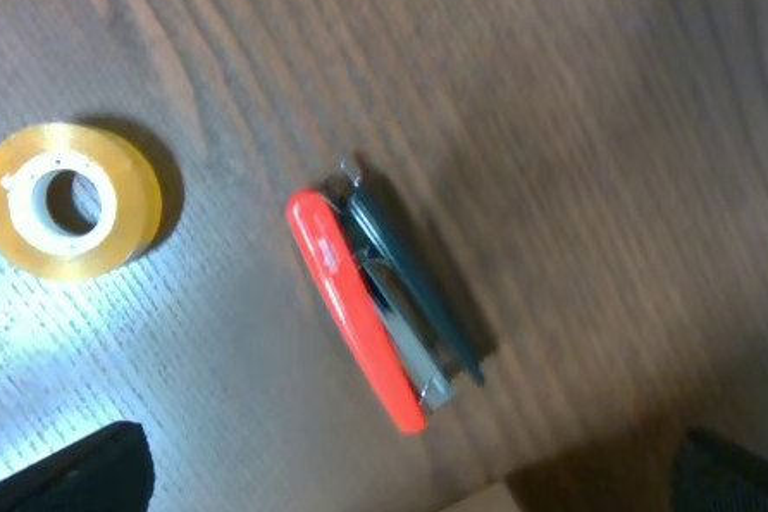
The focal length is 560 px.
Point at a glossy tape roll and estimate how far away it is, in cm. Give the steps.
Location: (50, 150)
Endpoints: (70, 124), (70, 280)
Apparent size = 280 - 124 = 156 px
Physical size ≈ 5.4 cm
Depth = focal length · physical size / apparent size = 560 · 5.4 / 156 = 19.4 cm
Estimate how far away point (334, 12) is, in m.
0.211
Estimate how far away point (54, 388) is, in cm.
22.0
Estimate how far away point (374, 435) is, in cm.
23.8
